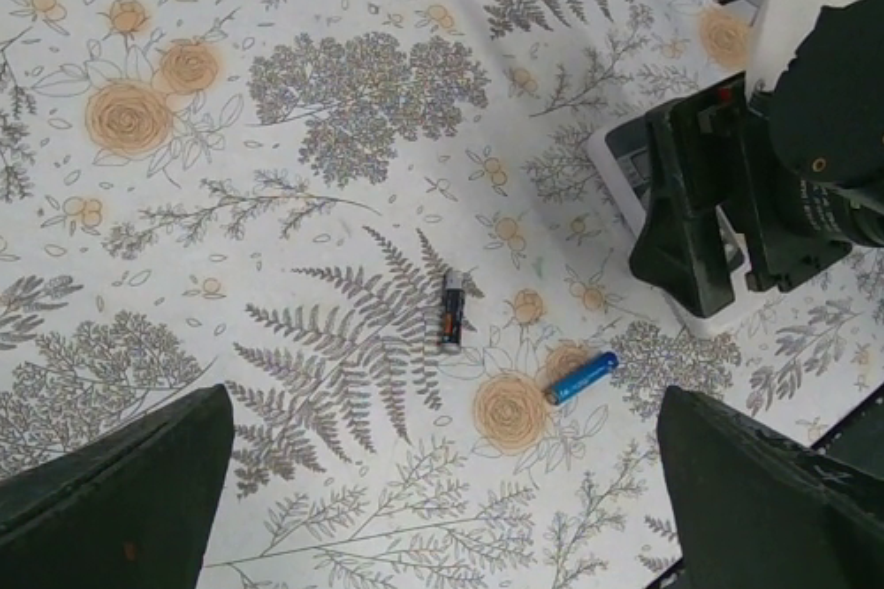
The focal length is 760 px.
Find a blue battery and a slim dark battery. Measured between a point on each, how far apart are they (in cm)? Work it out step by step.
Blue battery: pixel (605, 361), depth ~ 40.2 cm
Slim dark battery: pixel (449, 338), depth ~ 38.1 cm
Difference in the image plane ~ 8.3 cm
Depth difference = 40.2 - 38.1 = 2.1 cm
Total distance = sqrt(difference in the image plane**2 + depth difference**2) = sqrt(8.3**2 + 2.1**2) = 8.6 cm
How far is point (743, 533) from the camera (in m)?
0.106
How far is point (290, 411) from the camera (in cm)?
35.9
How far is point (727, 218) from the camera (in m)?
0.349
